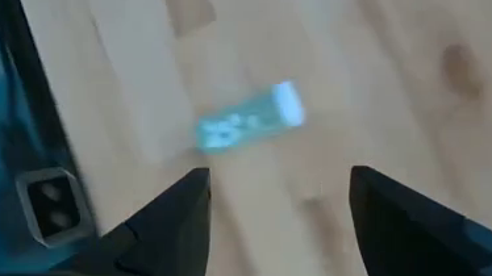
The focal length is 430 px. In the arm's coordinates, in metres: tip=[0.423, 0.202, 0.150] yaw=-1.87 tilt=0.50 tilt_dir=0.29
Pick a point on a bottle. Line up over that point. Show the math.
Bottle: at (251, 120)
Spot straight below the gripper: (339, 155)
Error right in the picture ≈ -0.049 m
Error up in the picture ≈ 0.022 m
Picture right, in the arm's axes = (cos(yaw), sin(yaw)) = (cos(-1.87), sin(-1.87)) = (-0.295, -0.956)
Picture up, in the arm's axes = (-sin(yaw), cos(yaw)) = (0.956, -0.295)
Move = error right × picture right + error up × picture up = -0.049 × (-0.295, -0.956) + 0.022 × (0.956, -0.295) = (0.035, 0.040) m
Target = tip + move = (0.423, 0.202) + (0.035, 0.040) = (0.458, 0.242) m
Distance to move = √(0.035² + 0.040²) = 0.053 m
Already lined up (within 0.02 m)? 0.053 ≥ 0.02, so no
